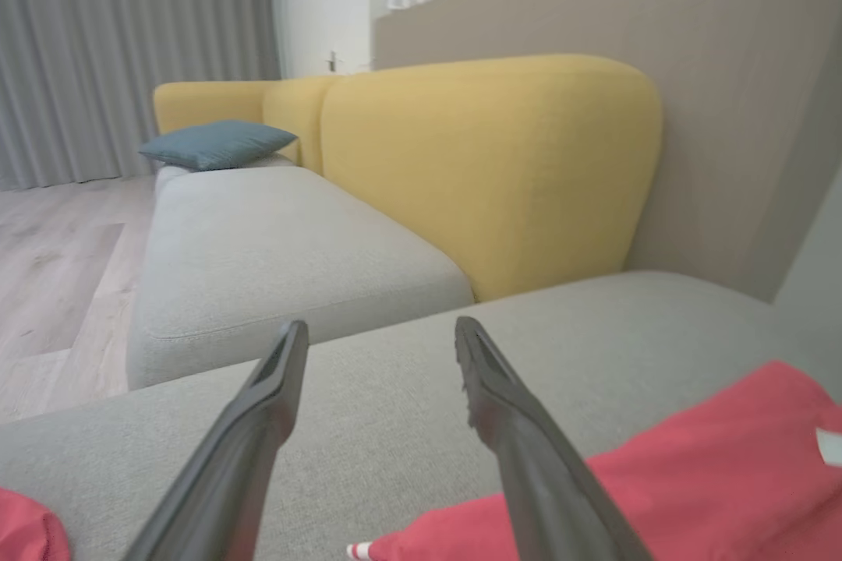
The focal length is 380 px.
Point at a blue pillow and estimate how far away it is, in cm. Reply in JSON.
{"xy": [215, 143], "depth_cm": 145.2}
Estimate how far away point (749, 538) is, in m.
0.201
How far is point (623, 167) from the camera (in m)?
0.625
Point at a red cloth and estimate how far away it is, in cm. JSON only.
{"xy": [700, 460], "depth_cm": 24.3}
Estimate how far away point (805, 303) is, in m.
0.717
